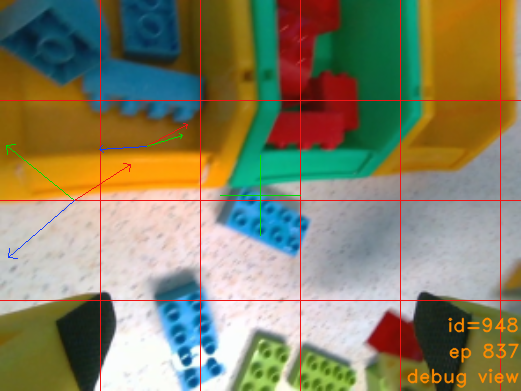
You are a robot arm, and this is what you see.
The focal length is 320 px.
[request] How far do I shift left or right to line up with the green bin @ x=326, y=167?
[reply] Right: 1.7 in.
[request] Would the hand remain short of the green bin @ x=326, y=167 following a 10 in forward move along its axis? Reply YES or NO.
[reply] NO.
